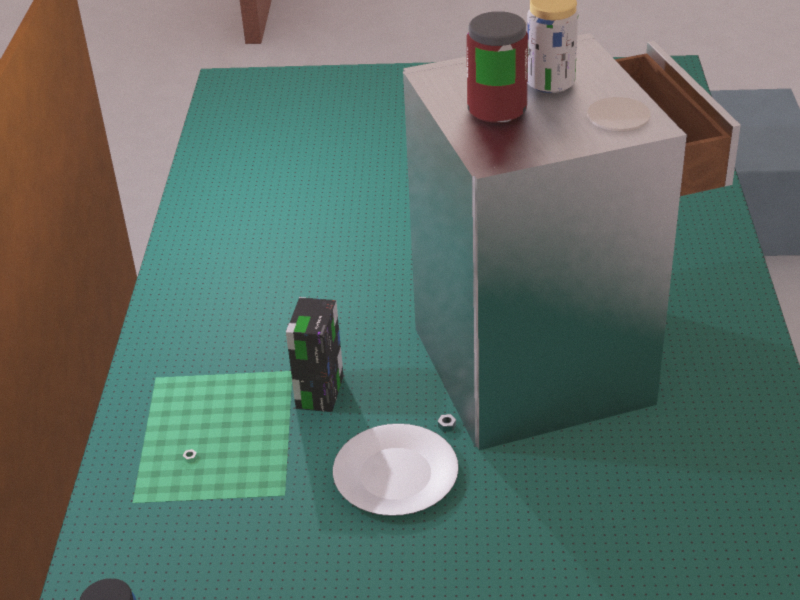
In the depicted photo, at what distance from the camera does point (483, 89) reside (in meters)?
1.815

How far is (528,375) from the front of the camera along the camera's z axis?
1.991 m

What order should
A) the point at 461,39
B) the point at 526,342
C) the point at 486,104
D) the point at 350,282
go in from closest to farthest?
the point at 486,104
the point at 526,342
the point at 350,282
the point at 461,39

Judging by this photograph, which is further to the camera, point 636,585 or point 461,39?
point 461,39

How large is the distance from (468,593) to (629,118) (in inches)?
28.18

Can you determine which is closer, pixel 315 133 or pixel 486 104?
pixel 486 104

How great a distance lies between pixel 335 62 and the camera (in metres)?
4.779

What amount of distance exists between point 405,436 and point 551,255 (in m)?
0.415

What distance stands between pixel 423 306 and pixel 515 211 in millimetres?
449

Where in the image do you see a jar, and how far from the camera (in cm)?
(497, 66), 178.6 cm

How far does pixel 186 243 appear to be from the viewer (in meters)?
2.540

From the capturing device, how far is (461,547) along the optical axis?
74.94 inches

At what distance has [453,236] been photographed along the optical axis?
190.7 cm

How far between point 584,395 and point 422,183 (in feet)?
1.397

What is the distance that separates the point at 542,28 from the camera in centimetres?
184.2

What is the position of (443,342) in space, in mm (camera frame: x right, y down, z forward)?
(72, 70, 2117)

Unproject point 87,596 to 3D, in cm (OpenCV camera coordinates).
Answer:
(-41.6, 39.5, 171.3)

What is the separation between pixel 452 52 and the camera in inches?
188.96
